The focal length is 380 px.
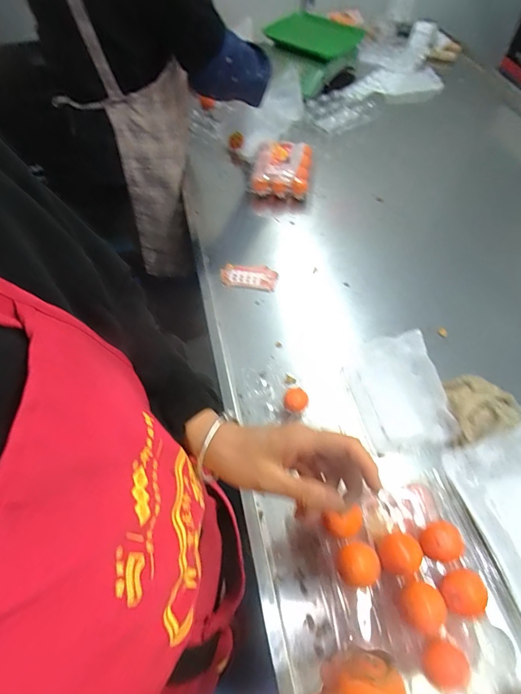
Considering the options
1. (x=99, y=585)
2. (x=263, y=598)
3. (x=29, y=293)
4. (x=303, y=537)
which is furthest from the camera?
(x=303, y=537)

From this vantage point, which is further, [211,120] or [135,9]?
[211,120]

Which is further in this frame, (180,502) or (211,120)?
(211,120)

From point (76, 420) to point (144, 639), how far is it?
14.0cm

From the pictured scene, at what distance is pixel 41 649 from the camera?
0.165 m

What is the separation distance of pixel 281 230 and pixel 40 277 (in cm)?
73.4

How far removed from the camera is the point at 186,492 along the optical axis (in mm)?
301

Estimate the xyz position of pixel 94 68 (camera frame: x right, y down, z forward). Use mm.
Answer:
(-316, -529, 721)

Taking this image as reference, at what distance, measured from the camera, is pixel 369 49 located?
4.018 feet

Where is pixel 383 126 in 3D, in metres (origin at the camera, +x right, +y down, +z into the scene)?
(0.358, -0.642, 1.105)

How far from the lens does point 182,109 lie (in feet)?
2.981

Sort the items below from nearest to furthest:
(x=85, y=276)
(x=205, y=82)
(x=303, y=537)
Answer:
(x=85, y=276)
(x=303, y=537)
(x=205, y=82)

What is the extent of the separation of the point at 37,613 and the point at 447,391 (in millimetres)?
609

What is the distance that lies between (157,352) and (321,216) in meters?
0.709

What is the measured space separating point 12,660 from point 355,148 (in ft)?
4.076

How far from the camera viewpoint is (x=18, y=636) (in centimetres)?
15.7

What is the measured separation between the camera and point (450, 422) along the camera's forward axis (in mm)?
590

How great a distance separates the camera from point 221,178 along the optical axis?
3.246 ft

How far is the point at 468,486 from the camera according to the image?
438mm

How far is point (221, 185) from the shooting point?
0.991 metres

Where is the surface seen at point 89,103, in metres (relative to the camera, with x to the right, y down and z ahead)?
(-0.354, -0.504, 0.786)

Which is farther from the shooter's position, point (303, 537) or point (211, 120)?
point (211, 120)

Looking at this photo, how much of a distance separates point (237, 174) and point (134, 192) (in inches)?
10.87
